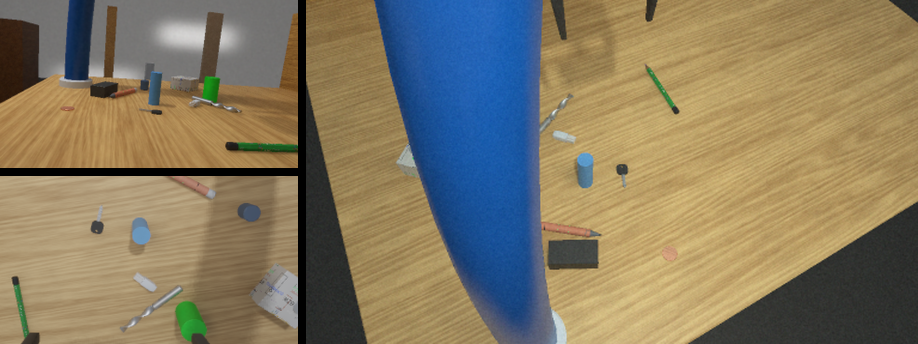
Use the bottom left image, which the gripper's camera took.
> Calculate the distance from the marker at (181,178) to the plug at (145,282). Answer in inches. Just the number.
6.8
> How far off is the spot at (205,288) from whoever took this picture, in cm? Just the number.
51.2
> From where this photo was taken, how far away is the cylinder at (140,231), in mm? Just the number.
400
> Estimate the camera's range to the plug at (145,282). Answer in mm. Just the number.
487
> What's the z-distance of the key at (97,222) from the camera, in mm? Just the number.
460
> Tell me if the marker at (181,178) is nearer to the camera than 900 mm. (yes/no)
yes
